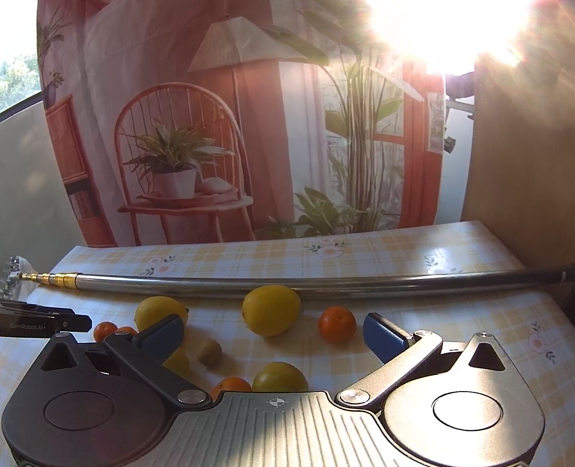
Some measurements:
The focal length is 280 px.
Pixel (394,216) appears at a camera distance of 68.3cm.
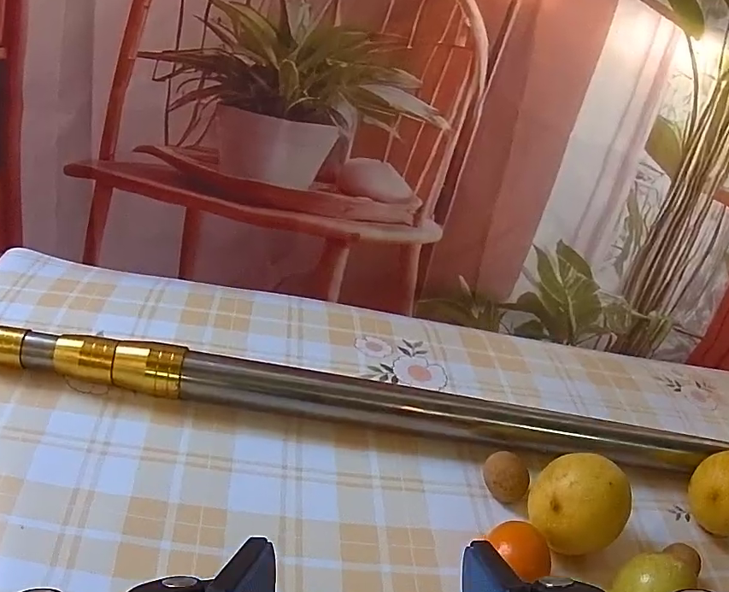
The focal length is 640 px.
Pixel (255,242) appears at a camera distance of 78.3cm.
